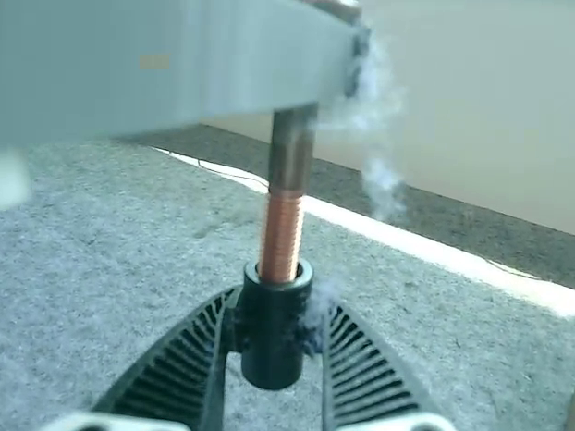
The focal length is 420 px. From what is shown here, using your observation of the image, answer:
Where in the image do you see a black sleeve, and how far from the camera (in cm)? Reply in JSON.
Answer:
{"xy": [269, 359], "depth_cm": 11.4}

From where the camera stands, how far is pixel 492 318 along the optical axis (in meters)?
0.309

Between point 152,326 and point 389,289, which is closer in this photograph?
point 152,326

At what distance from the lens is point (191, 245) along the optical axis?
1.223 feet

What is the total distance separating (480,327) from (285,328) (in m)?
0.241

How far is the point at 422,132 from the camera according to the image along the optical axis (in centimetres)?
46.5

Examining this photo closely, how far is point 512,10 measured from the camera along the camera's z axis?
36.8 centimetres

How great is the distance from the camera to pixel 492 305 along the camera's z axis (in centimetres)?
32.0

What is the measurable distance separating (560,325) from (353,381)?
293 mm

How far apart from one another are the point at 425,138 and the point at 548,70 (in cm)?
13.1

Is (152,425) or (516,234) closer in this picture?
(152,425)

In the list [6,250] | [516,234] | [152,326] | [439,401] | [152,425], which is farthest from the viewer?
[516,234]

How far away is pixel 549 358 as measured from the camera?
0.278 meters

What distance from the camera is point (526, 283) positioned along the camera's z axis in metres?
0.346

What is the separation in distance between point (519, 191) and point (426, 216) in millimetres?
100

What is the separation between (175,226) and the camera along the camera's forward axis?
1.313 feet

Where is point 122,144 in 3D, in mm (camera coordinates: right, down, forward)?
(-221, -95, 567)

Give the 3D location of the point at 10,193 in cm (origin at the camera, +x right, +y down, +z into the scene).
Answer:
(-28.9, -2.3, 44.3)
